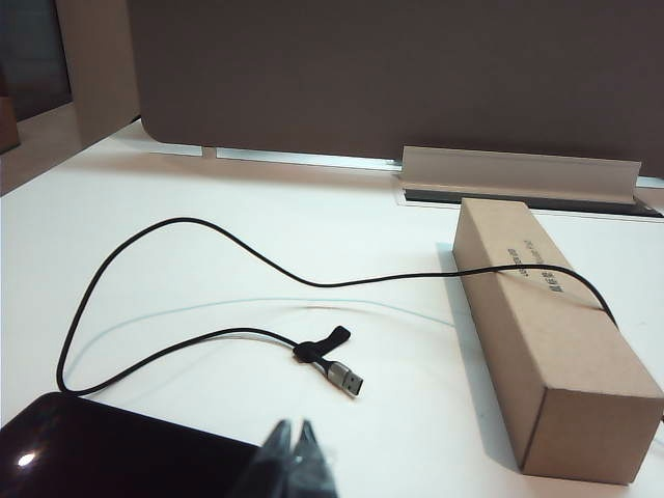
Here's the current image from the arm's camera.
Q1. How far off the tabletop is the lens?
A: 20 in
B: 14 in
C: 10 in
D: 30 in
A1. C

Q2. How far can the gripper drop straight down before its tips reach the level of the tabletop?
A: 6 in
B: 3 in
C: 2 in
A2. A

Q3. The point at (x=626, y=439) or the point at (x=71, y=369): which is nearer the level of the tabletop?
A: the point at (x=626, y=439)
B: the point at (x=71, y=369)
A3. B

